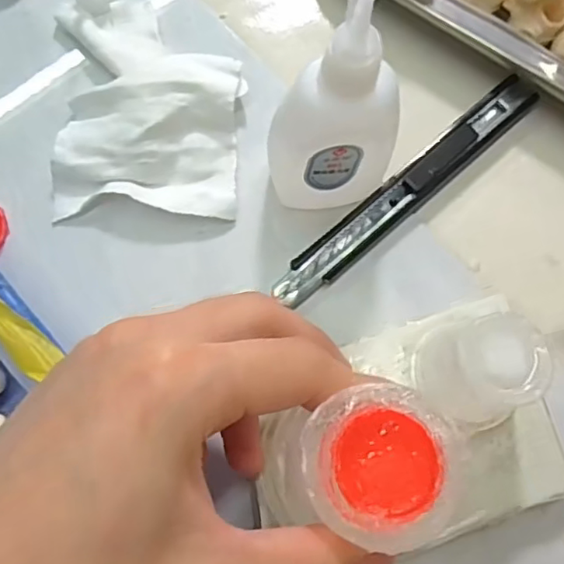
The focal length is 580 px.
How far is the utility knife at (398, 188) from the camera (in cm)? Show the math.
Edge pixels: (280, 299), (529, 86)
Physical span across the view ≈ 12.9 cm
Span in the image = √((529 − 280)² + (299 − 86)²) = 328 px
Distance from the camera = focal length × physical span / span in the image = 580 × 12.9 / 328 = 22.8 cm
